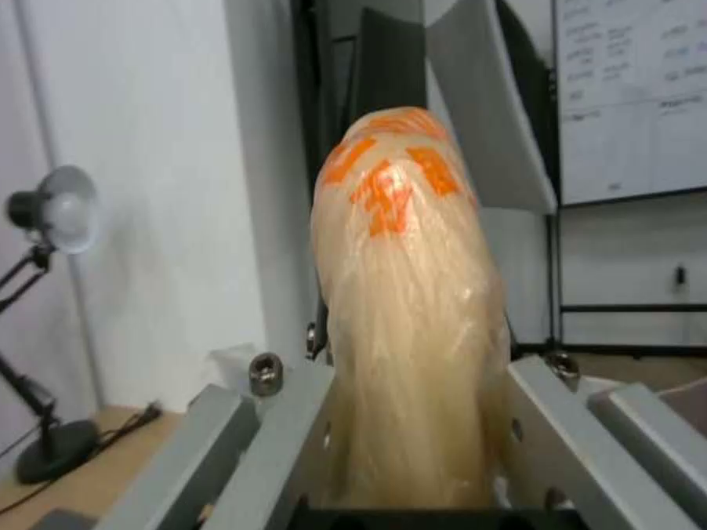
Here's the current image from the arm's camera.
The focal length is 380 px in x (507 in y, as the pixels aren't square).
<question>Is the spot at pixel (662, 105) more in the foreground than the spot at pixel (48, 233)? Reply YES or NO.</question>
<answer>NO</answer>
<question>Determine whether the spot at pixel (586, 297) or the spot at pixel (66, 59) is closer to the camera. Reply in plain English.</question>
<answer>The spot at pixel (66, 59) is nearer.</answer>
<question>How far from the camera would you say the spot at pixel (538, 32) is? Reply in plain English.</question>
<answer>The depth is 2.32 m.</answer>
